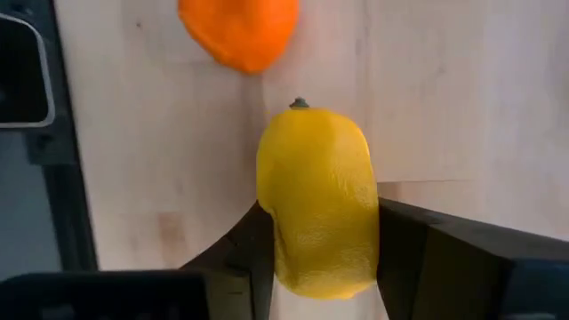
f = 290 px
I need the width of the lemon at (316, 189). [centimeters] 3.7 centimeters
